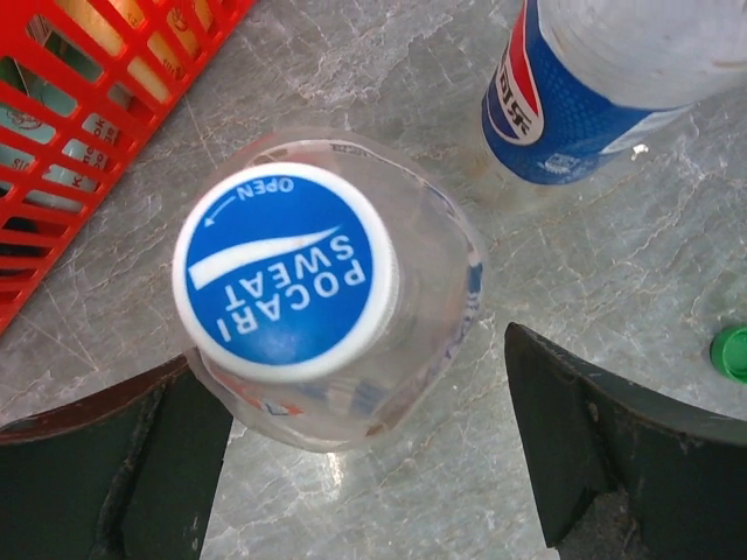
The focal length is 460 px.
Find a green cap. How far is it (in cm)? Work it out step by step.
Position in the image: (730, 343)
Edges: (728, 329), (728, 376)
Apparent size = 376 - 329 = 47 px
Real size ≈ 2.5 cm
Distance from the camera = focal length · real size / apparent size = 460 · 2.5 / 47 = 24.5 cm
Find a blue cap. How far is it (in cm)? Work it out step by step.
Position in the image: (286, 273)
Edges: (183, 322), (382, 223)
Apparent size = √((382 - 183)² + (322 - 223)²) = 222 px
Real size ≈ 3.3 cm
Distance from the camera = focal length · real size / apparent size = 460 · 3.3 / 222 = 6.8 cm
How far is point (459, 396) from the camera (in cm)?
25.0
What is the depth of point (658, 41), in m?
0.10
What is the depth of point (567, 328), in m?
0.25
